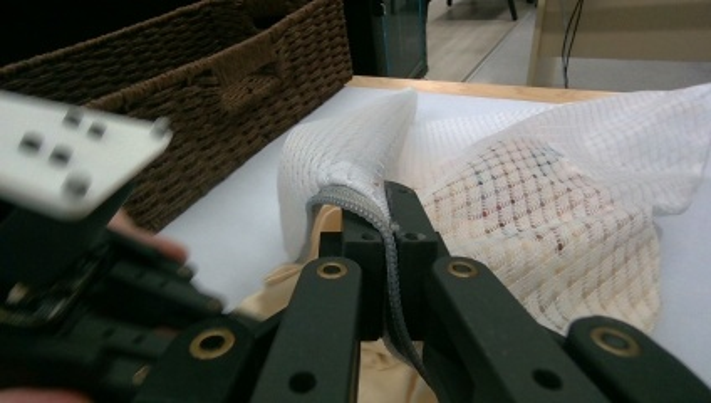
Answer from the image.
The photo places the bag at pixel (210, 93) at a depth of three hundred thirty-two millimetres.
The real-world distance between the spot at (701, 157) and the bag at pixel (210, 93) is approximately three hundred sixty-seven millimetres.
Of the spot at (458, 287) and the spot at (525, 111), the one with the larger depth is the spot at (525, 111).
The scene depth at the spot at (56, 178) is ninety-three millimetres.
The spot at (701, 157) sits two hundred nineteen millimetres from the camera.
